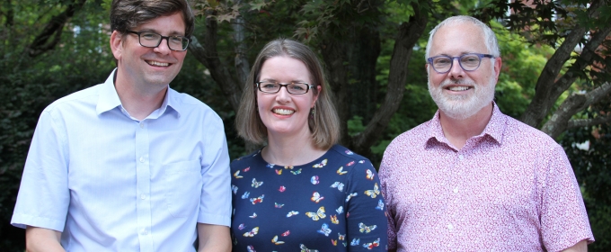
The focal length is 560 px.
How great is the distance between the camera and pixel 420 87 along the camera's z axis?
8.18 meters

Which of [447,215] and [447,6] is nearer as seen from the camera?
[447,215]

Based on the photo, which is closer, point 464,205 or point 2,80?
point 464,205

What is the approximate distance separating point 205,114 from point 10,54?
20.4 ft

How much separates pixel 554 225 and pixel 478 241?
0.34 m

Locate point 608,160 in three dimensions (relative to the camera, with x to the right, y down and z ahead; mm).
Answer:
(4303, 491, 7949)

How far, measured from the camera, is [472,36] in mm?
2738

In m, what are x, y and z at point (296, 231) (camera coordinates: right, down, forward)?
(-0.04, 0.47, 2.50)

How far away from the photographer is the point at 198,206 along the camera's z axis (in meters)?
2.57

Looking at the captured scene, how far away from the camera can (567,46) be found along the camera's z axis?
4.09m

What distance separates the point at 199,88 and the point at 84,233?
664cm

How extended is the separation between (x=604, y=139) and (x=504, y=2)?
15.4ft

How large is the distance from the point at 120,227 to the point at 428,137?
5.09 feet

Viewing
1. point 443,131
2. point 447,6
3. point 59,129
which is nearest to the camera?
point 59,129

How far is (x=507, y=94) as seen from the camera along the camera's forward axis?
9.42 m

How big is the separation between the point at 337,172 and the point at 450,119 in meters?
0.68

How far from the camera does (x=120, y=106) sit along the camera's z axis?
2.46m

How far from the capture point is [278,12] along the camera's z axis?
4582 mm

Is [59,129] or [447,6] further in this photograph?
[447,6]

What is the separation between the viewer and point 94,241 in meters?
2.38

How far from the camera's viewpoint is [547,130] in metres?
4.52

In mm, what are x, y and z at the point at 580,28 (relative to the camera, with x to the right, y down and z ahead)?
(1936, -688, 3951)

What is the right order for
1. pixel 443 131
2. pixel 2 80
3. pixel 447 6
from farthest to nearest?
1. pixel 2 80
2. pixel 447 6
3. pixel 443 131
